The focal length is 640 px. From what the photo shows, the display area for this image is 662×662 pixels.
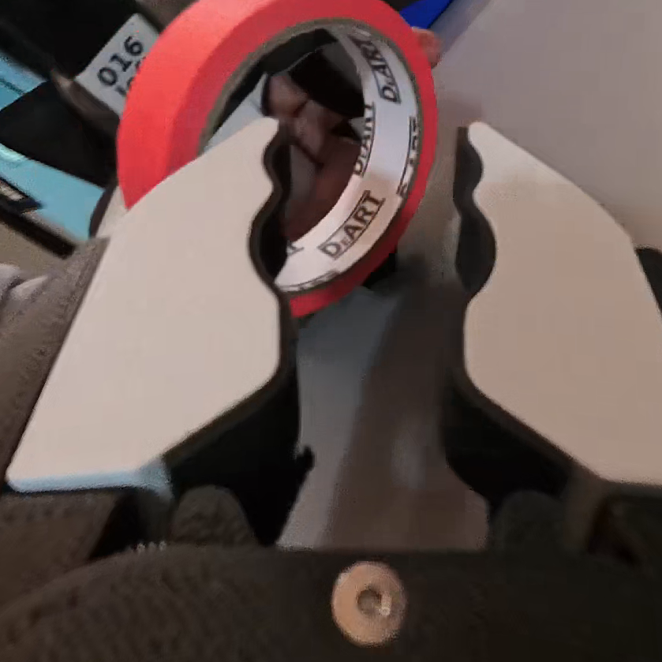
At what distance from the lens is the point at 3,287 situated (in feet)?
1.553

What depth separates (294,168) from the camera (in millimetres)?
254

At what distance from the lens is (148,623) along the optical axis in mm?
58

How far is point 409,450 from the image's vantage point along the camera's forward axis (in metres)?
0.231

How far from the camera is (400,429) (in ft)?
0.788

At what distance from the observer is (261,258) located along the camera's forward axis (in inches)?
3.87

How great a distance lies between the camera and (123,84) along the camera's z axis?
0.266 meters
